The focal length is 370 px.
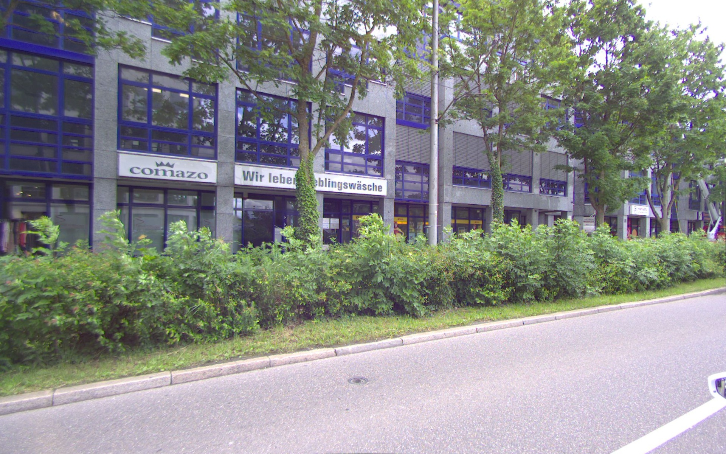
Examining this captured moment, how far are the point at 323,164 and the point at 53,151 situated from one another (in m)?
9.27

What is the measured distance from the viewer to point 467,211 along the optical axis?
2438cm

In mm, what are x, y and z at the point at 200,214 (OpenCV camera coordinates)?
(-7293, -651, 16441)

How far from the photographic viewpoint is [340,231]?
19500 mm

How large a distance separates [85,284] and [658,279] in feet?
44.5

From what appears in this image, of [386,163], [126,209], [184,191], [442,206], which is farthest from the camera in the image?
[442,206]

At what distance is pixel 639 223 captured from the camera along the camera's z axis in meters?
31.5

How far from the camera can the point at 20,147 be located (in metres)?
11.6

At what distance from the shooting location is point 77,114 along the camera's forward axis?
1221 cm

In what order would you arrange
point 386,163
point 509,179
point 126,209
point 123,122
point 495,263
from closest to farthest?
point 495,263 < point 123,122 < point 126,209 < point 386,163 < point 509,179

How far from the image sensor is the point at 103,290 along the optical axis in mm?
3984

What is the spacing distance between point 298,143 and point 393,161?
7816mm

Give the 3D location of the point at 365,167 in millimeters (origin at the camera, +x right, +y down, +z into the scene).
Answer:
(-5, -2788, 17427)

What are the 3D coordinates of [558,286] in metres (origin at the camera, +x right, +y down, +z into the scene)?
(4.37, 1.24, 8.42)

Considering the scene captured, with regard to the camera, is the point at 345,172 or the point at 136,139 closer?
the point at 136,139

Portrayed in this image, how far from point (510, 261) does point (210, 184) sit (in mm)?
12045

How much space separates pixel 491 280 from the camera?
7578mm

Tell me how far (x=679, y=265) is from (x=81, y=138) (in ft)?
62.9

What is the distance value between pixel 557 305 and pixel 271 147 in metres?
11.8

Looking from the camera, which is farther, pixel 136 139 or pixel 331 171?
pixel 331 171

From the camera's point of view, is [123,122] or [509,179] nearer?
[123,122]

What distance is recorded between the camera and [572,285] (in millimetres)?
8328

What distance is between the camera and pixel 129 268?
177 inches
